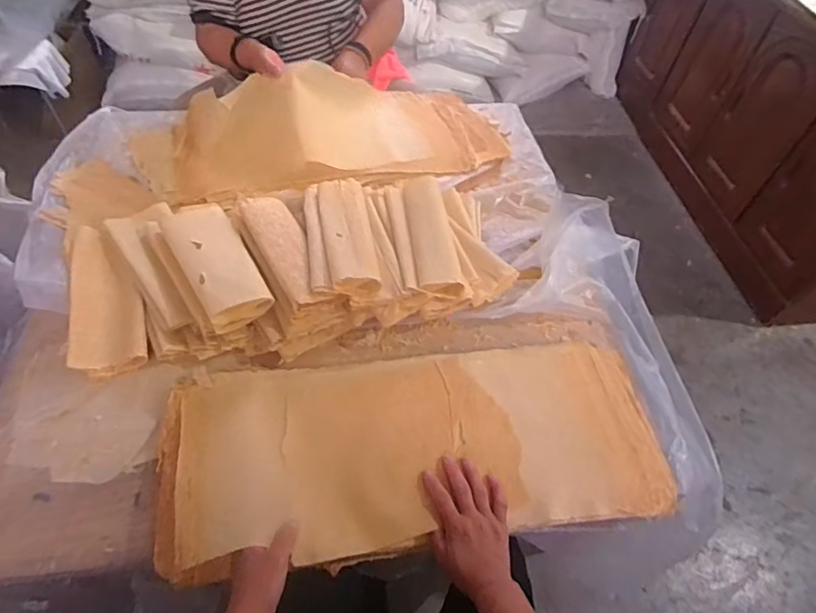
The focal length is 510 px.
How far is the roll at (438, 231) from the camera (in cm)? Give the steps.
Edges: (415, 178), (450, 296)
Actual size ~ 22.6 cm
Apparent size = sqrt((450 - 415)**2 + (296 - 178)**2) = 123 px
Distance = focal length * actual size / apparent size = 510 * 22.6 / 123 = 93.7 cm
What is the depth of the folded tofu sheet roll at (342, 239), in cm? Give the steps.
Edges: (339, 180), (349, 296)
Actual size ~ 20.1 cm
Apparent size = sqrt((349 - 339)**2 + (296 - 180)**2) = 116 px
Distance = focal length * actual size / apparent size = 510 * 20.1 / 116 = 88.4 cm
